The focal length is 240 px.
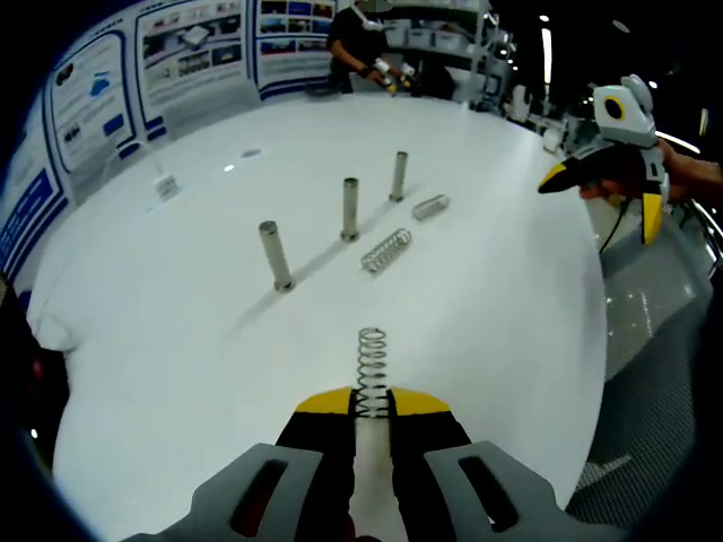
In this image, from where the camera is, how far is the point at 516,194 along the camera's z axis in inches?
12.57

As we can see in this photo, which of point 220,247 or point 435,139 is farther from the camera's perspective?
point 435,139

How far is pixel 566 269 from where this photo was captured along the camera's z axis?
21.2 centimetres

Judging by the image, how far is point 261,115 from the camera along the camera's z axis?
638 mm

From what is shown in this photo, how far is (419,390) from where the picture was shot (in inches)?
5.19

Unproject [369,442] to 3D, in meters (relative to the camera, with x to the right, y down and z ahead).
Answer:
(0.003, 0.092, 0.111)

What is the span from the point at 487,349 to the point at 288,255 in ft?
0.58

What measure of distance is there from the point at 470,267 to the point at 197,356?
0.770ft

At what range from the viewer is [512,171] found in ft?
1.30

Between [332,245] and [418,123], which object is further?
[418,123]

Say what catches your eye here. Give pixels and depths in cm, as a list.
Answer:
- held spring (372, 359): 14.5 cm

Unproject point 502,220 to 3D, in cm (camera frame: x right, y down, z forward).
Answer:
(17.1, -7.0, 26.0)

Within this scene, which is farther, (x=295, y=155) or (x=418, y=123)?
(x=418, y=123)

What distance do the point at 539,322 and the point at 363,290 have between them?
15.6cm

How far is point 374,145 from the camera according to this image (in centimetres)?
39.7

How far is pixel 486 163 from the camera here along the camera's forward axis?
40.0 centimetres

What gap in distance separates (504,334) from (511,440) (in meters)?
0.08

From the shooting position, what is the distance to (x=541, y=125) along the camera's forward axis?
3390 mm
